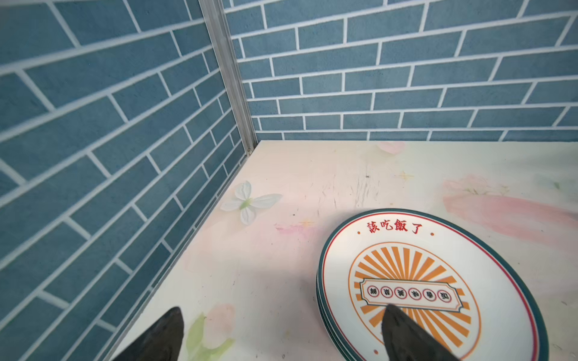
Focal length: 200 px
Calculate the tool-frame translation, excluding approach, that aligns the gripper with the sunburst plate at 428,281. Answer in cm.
15.5 centimeters to the right, then 7.9 centimeters down
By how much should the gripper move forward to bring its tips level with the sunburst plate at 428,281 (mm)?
87 millimeters
